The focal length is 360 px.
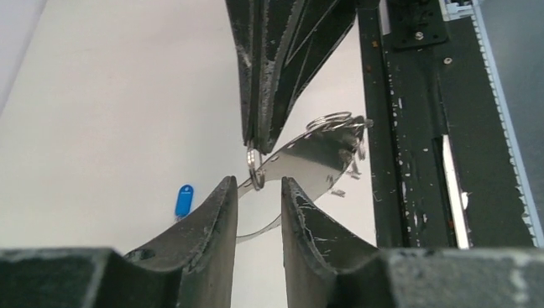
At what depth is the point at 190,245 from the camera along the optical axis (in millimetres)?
81

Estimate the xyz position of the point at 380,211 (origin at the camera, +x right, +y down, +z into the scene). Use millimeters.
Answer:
(129, 69, 435)

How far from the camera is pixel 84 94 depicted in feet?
2.161

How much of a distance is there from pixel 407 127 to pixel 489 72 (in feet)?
0.410

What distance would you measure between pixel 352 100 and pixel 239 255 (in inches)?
10.11

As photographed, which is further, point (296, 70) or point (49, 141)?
point (49, 141)

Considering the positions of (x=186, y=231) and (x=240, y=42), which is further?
(x=240, y=42)

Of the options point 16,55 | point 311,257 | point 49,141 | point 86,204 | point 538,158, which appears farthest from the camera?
point 16,55

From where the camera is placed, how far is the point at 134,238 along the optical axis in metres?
0.509

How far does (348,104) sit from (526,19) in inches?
9.92

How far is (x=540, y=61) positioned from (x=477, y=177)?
17.3cm

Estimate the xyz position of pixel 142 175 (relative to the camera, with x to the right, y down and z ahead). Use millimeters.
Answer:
(-199, 33, 548)

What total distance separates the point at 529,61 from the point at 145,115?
55.2 cm

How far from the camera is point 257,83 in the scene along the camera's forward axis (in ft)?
0.469

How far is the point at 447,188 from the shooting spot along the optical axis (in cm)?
41.8

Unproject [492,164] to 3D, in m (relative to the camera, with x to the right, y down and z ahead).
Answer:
(0.249, 0.011, 0.413)

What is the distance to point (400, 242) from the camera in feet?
1.370

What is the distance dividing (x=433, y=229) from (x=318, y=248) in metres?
0.374

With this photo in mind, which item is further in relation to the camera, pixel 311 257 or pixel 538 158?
pixel 538 158

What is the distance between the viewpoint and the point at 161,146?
561 millimetres

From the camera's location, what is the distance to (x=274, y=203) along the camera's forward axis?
47.3 cm

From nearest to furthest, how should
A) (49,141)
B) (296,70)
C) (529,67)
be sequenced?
(296,70) < (529,67) < (49,141)

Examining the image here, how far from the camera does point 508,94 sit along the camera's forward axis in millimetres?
439
